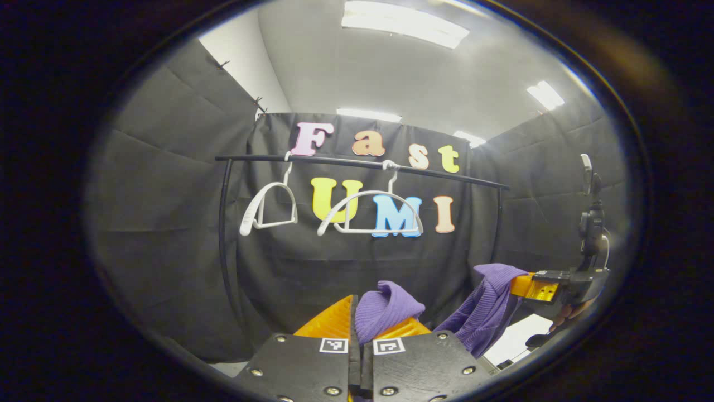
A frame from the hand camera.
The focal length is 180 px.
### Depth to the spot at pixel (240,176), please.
about 101 cm

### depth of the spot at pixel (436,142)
about 122 cm

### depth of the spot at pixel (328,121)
about 122 cm

